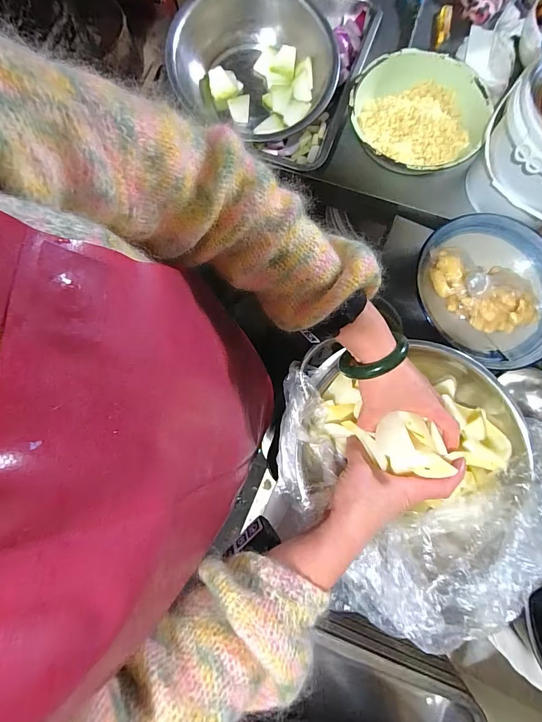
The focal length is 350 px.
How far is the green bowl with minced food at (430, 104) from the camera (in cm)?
62.0
